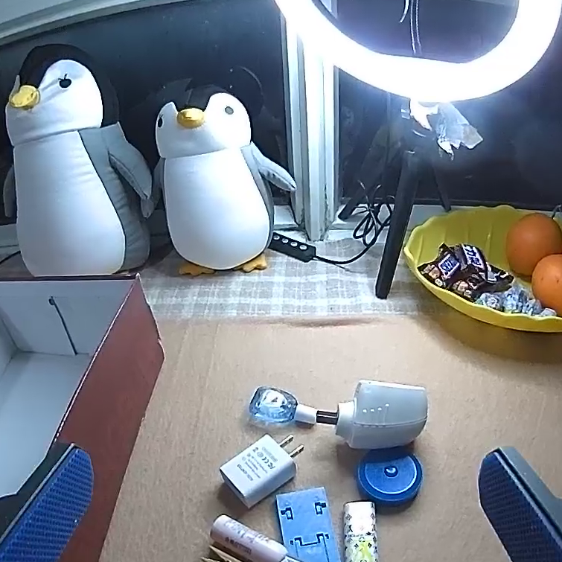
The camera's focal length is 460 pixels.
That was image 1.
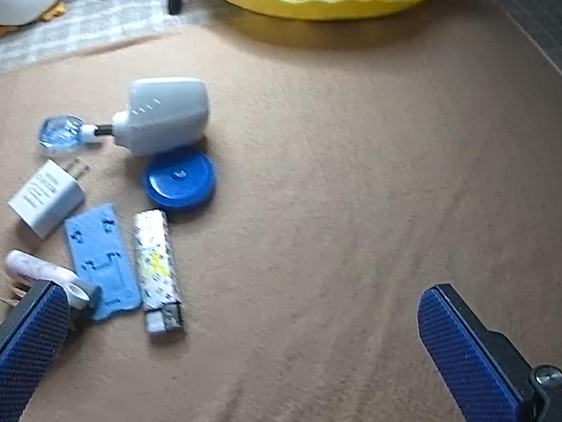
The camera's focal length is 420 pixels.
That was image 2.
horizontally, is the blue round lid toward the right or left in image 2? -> left
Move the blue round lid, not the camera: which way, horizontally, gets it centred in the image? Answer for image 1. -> left
